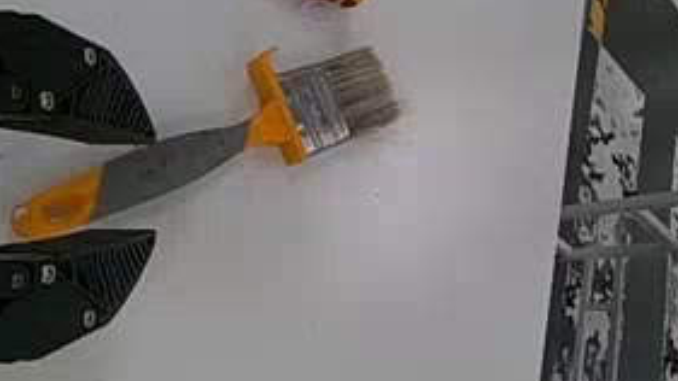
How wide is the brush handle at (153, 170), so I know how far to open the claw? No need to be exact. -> 0.02m
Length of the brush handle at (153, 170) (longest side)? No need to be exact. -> 0.11m
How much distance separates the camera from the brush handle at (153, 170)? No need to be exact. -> 0.24m
